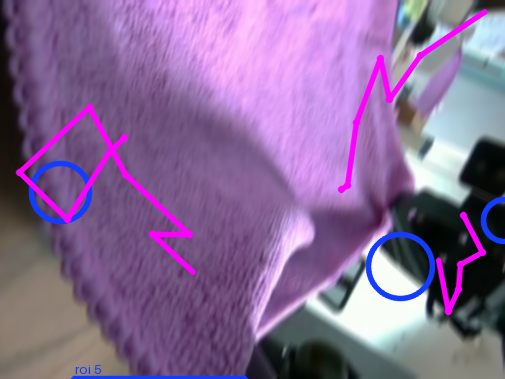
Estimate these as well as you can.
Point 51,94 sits 71 mm from the camera.
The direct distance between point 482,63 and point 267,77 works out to 2749 mm.
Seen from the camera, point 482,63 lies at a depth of 2495 mm.
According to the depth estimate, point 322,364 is 419 mm from the camera.
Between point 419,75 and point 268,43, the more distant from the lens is point 419,75.
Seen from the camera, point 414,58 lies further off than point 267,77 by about 1135 mm.
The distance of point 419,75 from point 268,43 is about 1318 mm.
